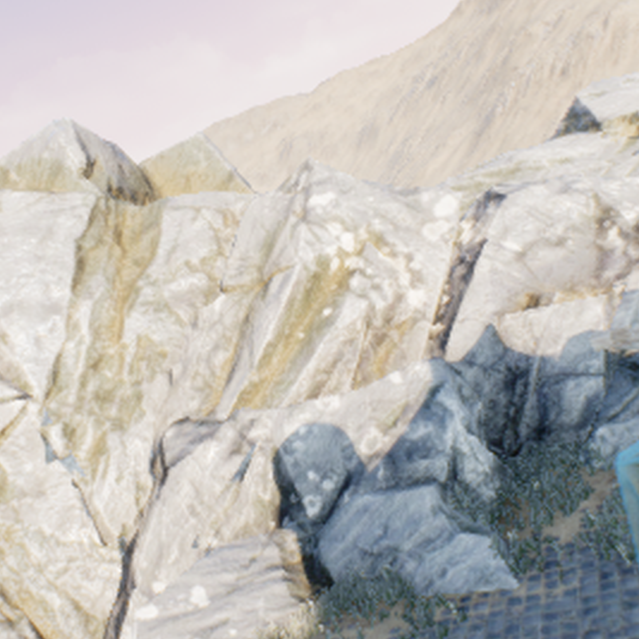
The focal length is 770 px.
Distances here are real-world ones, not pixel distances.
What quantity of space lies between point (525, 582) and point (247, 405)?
8639mm

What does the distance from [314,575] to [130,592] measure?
19.6ft

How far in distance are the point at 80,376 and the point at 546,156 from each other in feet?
56.9

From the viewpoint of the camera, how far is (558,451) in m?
15.0

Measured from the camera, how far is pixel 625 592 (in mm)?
10728

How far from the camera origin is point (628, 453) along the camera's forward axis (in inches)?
277

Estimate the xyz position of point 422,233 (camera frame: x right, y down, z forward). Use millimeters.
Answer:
(2515, -2281, 19620)

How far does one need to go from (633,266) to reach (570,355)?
9.01ft

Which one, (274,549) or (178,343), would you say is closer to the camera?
(274,549)

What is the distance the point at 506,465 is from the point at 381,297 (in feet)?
17.5

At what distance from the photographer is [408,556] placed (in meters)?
13.2

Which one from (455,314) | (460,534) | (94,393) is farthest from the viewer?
(94,393)

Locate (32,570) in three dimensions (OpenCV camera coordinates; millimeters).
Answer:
(-7401, 6312, 19587)

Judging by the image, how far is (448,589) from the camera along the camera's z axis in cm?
1226

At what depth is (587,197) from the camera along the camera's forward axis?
63.6 feet

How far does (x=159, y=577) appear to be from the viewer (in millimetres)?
17349

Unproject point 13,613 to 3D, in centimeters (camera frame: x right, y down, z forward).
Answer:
(-775, 728, 1930)

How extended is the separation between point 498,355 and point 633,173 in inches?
376

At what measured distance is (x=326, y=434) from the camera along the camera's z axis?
658 inches

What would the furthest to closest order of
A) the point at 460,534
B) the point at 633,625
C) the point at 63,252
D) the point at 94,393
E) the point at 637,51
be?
1. the point at 637,51
2. the point at 63,252
3. the point at 94,393
4. the point at 460,534
5. the point at 633,625

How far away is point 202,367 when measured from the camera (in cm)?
2097

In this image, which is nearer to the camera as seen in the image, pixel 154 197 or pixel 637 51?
pixel 154 197

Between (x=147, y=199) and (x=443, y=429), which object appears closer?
(x=443, y=429)
